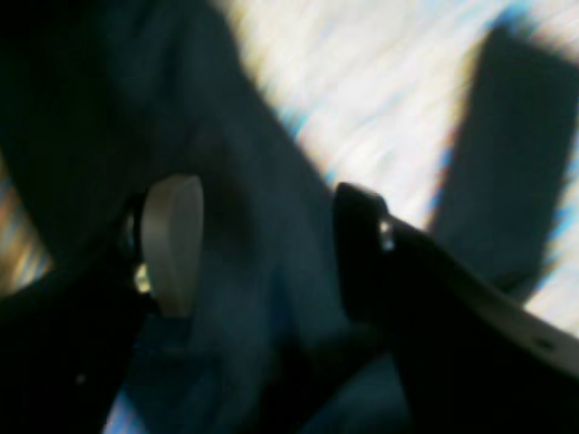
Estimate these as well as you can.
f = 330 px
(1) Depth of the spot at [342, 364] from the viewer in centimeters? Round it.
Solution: Its depth is about 21 cm.
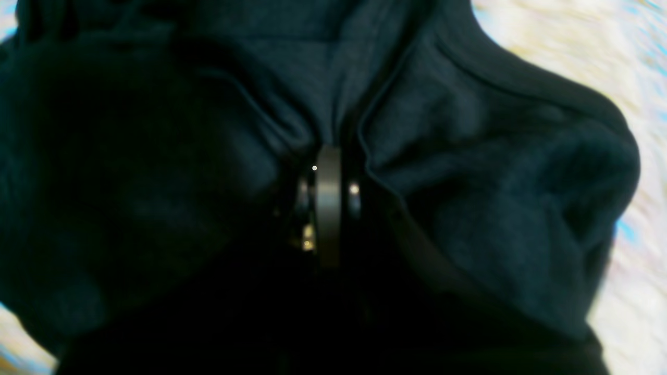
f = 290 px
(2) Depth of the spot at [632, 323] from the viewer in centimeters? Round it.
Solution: Its depth is about 11 cm.
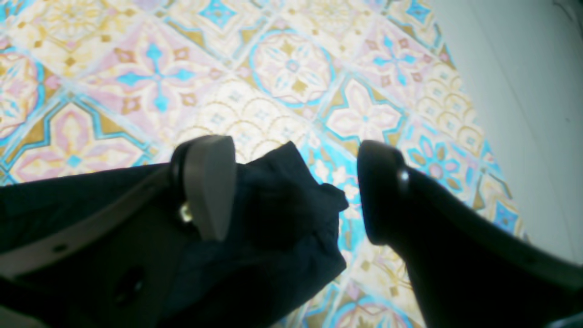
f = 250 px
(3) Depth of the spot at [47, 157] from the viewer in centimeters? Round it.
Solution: Its depth is about 17 cm.
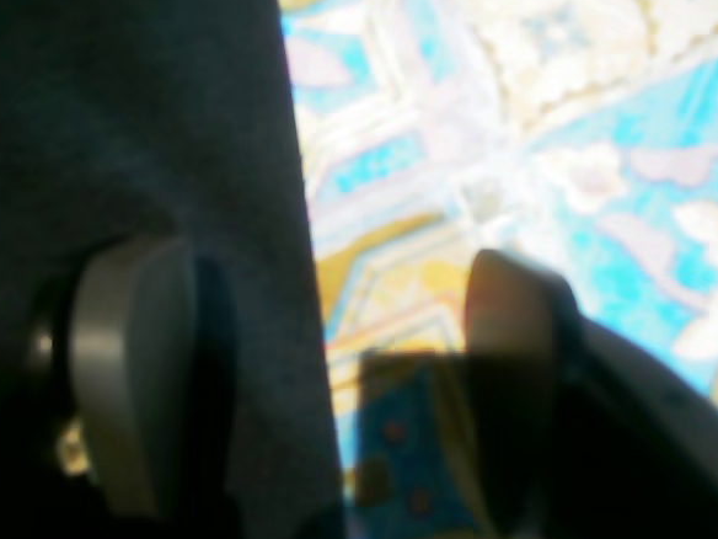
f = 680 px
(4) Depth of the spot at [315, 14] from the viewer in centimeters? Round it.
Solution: Its depth is about 13 cm.
